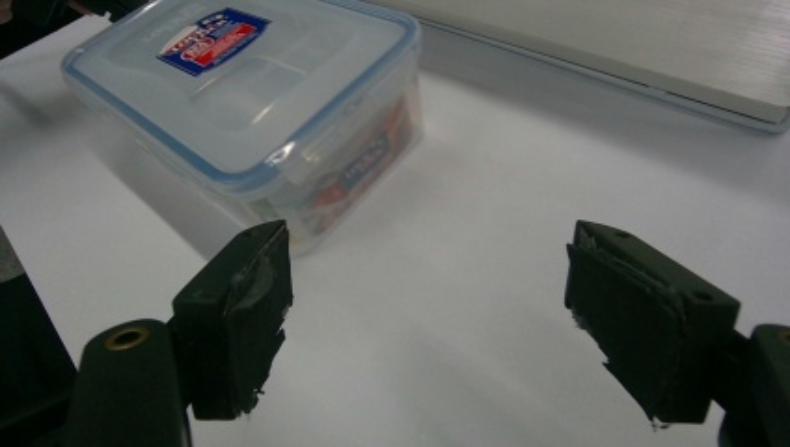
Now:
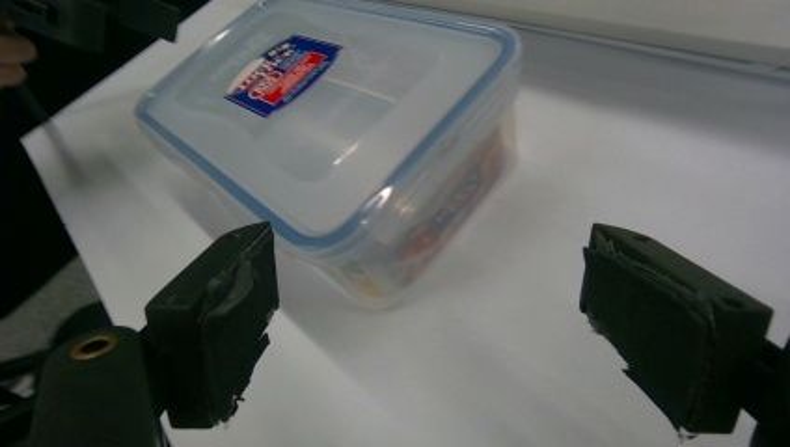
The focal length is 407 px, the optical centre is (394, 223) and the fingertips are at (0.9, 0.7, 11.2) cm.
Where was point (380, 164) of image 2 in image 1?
[294, 118]
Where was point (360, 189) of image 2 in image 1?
[275, 137]
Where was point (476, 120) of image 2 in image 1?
[379, 87]
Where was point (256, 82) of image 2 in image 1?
[188, 46]
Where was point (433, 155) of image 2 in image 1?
[339, 112]
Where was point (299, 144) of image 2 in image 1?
[225, 100]
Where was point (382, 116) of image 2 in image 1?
[299, 81]
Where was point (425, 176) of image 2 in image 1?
[332, 129]
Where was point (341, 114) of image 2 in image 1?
[264, 78]
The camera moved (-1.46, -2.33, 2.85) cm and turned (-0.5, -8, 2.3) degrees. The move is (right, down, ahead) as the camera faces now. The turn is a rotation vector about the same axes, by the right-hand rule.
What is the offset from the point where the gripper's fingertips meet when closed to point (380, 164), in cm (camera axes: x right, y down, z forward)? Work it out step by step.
In image 1: (294, 118)
Lens distortion: small
Without the rotation = (294, 118) rotated by (0.5, 8, -2.3) degrees = (348, 120)
Parallax in y = 120 - 164 = -44 px
Pixels from centre = 120 - 223 = -103 px
Depth = (focal length × move down - pixels from centre × move ahead) / parallax = (407 × (-2.33) - (-103) × 2.85) / (-44) = (-948.31 - (-293.55)) / (-44) = -654.76 / (-44) = 14.9 cm
Right of the camera = (x - centre x) × depth / focal length = (380 - 394) × 14.9 / 407 = -0.5 cm
Down from the camera = (y - centre y) × depth / focal length = (164 - 223) × 14.9 / 407 = -2.2 cm
Offset = (right, down, depth) - fingertips = (-0.5, -2.2, 14.9) - (0.9, 0.7, 11.2) = (-1.4, -2.9, 3.7) cm
Would the fingertips close on that exact spot? no
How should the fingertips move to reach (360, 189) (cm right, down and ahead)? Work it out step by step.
In image 1: (275, 137)
Lens distortion: small
Without the rotation = (275, 137) rotated by (0.5, 8, -2.3) degrees = (331, 140)
Parallax in y = 140 - 189 = -49 px
Pixels from centre = 140 - 223 = -83 px
Depth = (focal length × move down - pixels from centre × move ahead) / parallax = (407 × (-2.33) - (-83) × 2.85) / (-49) = (-948.31 - (-236.55)) / (-49) = -711.76 / (-49) = 14.5 cm
Right of the camera = (x - centre x) × depth / focal length = (360 - 394) × 14.5 / 407 = -1.2 cm
Down from the camera = (y - centre y) × depth / focal length = (189 - 223) × 14.5 / 407 = -1.2 cm
Offset = (right, down, depth) - fingertips = (-1.2, -1.2, 14.5) - (0.9, 0.7, 11.2) = (-2.1, -1.9, 3.3) cm
Would the fingertips close on that exact spot? no
